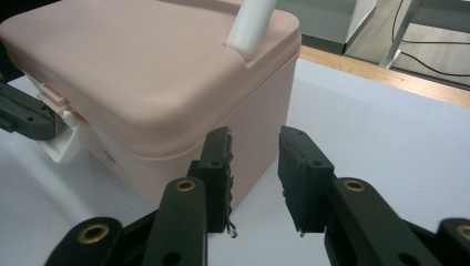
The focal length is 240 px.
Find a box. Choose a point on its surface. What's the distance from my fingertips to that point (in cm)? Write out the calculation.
Where the fingertips would meet: pixel (253, 146), depth ≈ 11.2 cm
Box: pixel (131, 67), depth ≈ 13.5 cm
Ahead = object depth - fingertip depth = 13.5 - 11.2 = 2.3 cm
Right of the fingertips ≈ -6.7 cm
Down from the fingertips ≈ -4.3 cm
Total distance = √(ahead² + right² + down²) = √(2.3² + (-6.7)² + (-4.3)²) = 8.3 cm
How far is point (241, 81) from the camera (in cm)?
14.3
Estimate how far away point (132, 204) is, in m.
0.243
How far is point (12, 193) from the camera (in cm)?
26.0
